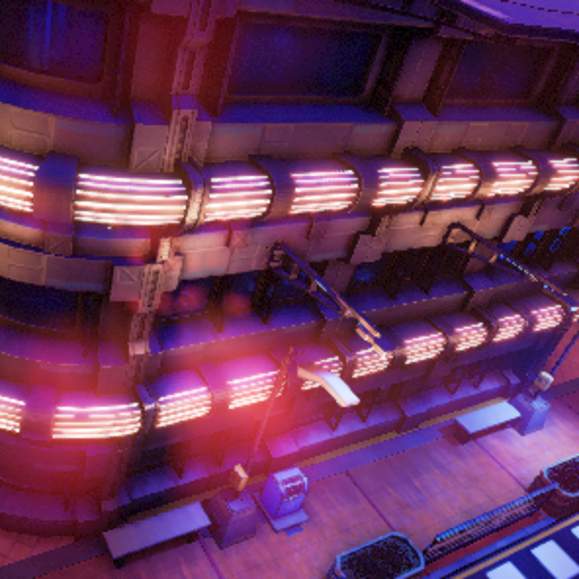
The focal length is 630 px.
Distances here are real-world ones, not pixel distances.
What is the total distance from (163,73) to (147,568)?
35.7 ft

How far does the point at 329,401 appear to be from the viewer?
18320mm

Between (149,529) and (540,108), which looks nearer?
(149,529)

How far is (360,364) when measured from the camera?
1495 cm

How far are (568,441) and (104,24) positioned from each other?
20.1m

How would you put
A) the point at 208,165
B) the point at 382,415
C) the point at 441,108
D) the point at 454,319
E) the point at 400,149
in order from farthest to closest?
the point at 382,415
the point at 454,319
the point at 441,108
the point at 400,149
the point at 208,165

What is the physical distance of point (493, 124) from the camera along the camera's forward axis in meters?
13.8

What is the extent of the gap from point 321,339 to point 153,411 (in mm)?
4663

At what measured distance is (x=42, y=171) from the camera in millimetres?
8188

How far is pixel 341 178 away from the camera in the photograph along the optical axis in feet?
35.9

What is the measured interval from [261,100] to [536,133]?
7236mm

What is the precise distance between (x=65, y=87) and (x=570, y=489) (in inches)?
689

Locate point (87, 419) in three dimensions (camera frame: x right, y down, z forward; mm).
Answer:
(-3744, 2385, 11056)

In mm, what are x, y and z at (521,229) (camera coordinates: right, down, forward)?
(5571, -1509, 16830)

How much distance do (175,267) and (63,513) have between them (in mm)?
6932

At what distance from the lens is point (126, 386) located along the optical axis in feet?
38.2

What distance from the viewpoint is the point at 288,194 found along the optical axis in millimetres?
10185

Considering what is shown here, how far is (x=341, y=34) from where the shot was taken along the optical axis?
11.0 m

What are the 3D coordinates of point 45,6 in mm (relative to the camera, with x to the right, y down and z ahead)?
(-3428, -3981, 8256)

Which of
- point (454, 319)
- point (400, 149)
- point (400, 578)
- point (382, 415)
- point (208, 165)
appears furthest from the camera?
point (382, 415)

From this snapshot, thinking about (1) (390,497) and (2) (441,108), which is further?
(1) (390,497)

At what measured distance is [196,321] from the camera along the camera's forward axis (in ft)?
42.4

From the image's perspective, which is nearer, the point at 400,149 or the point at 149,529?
the point at 400,149
